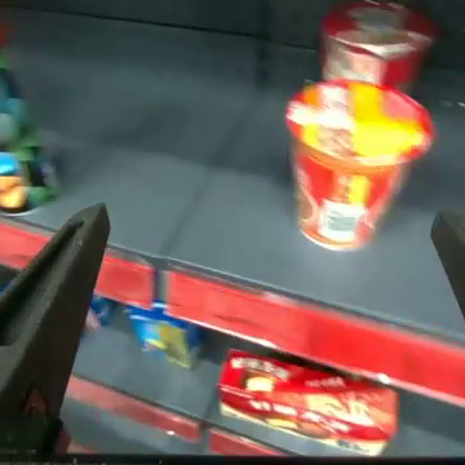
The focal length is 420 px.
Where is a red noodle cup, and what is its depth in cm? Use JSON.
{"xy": [350, 116], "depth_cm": 29.0}
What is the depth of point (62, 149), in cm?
44.8
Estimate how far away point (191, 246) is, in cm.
35.4
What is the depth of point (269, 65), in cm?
51.0
